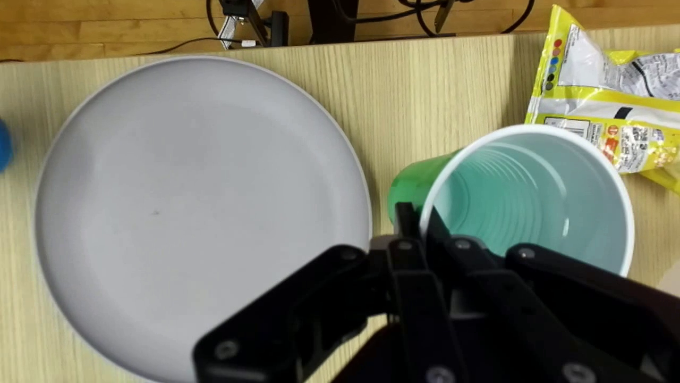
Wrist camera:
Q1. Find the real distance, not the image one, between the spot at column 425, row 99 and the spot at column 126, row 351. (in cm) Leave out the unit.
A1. 31.9

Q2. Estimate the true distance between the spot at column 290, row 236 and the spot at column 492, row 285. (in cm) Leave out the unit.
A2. 23.6

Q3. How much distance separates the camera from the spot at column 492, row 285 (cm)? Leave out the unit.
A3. 9.9

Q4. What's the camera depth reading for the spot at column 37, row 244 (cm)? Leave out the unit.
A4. 30.1

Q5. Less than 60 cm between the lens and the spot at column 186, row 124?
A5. Yes

